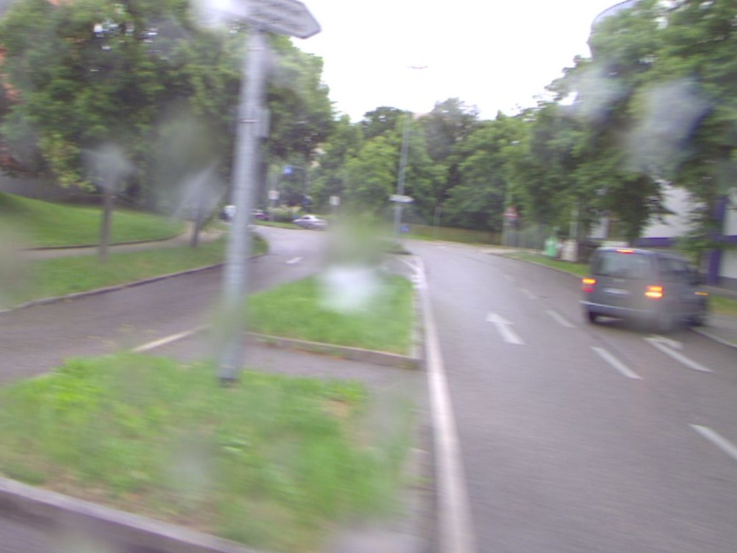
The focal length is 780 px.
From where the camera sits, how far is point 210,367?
25.3 feet

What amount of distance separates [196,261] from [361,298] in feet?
35.2

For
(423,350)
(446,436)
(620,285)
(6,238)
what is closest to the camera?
(446,436)

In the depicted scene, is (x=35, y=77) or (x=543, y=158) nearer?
(x=35, y=77)

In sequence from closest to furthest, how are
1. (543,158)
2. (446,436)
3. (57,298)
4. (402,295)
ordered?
(446,436)
(57,298)
(402,295)
(543,158)

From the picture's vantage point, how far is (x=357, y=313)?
41.7ft

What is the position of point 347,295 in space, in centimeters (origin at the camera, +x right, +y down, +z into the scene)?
(-47, 36, 1606)

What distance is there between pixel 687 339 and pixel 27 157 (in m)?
26.1

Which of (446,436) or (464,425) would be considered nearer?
(446,436)

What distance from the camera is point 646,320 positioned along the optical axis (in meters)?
18.5

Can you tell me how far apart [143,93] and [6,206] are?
17558 mm

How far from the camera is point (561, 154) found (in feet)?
134

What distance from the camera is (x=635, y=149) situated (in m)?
35.0

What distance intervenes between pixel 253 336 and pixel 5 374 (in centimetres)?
445

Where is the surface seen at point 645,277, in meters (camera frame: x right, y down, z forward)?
(6.13, 0.03, 18.92)

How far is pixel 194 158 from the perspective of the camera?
25167mm

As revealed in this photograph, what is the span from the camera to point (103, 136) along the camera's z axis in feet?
58.6

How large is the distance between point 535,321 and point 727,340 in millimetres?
4158

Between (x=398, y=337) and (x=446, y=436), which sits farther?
(x=398, y=337)

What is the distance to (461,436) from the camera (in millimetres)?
7151

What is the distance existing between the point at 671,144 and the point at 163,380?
27.3m

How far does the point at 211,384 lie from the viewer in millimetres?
6674

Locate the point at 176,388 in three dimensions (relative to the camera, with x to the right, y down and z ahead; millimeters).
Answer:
(-1574, 890, 6210)
